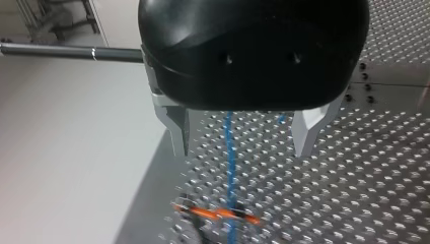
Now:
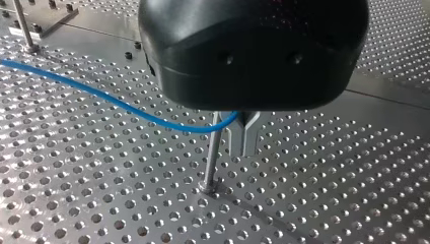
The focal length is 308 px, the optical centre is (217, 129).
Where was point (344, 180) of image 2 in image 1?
out of view
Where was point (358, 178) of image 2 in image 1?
out of view
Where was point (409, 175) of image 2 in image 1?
out of view
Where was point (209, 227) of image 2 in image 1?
out of view
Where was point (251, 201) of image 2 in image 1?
out of view
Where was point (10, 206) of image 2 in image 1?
out of view
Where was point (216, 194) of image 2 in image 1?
out of view
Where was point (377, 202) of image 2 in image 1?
out of view
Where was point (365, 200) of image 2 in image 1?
out of view
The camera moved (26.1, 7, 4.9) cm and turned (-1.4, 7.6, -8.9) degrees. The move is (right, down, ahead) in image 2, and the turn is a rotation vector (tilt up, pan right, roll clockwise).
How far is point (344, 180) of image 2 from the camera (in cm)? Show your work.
Same point in image 1: out of view, so can't triangulate
Depth ≈ 31.9 cm
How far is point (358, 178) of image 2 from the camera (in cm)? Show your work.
Same point in image 1: out of view, so can't triangulate
Depth ≈ 32.1 cm
